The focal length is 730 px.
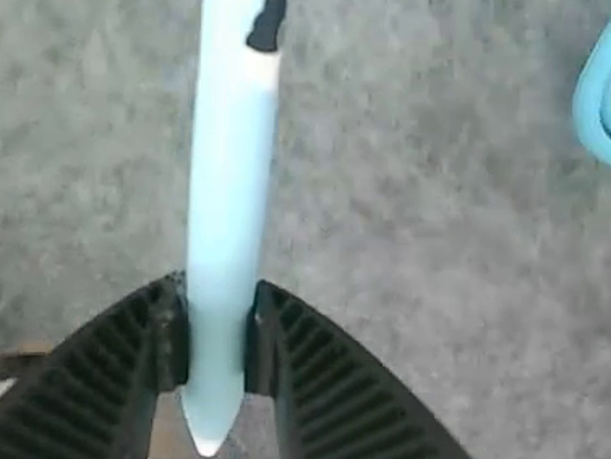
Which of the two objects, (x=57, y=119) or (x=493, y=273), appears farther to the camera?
(x=493, y=273)

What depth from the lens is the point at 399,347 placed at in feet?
0.719

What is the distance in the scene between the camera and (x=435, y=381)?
0.740 ft

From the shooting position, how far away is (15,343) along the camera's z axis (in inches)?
8.38

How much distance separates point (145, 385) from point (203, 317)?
2.0 cm

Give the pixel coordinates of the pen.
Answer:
(245, 39)

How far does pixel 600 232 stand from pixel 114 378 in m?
0.148

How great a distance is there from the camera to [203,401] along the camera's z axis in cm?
12.9

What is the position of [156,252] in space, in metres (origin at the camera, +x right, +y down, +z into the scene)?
(-0.041, 0.006, 0.200)

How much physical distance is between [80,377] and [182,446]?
141mm

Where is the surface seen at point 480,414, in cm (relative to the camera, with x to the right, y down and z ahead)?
(5.4, 5.7, 23.2)

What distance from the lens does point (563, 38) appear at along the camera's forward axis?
177 millimetres

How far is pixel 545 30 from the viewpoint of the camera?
17.6 cm

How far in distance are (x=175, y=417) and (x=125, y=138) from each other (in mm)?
93

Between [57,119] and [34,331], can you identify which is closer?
[57,119]

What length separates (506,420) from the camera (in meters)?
0.234

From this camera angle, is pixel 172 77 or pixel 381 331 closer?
pixel 172 77

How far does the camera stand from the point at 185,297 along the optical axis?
12.3cm
